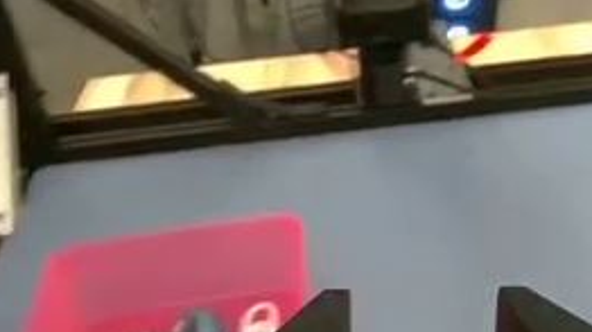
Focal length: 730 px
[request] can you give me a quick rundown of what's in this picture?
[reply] it's a blurry view of a plain grey-blue work surface with a bright pink plastic container in the lower left, holding a couple of small items. a dark frame with bars runs along the back edge, with some light wood and a bit of clutter beyond it. two dark gripper fingers poke in at the bottom.
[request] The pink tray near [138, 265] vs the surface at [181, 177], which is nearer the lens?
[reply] the pink tray near [138, 265]
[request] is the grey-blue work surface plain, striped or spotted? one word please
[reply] plain
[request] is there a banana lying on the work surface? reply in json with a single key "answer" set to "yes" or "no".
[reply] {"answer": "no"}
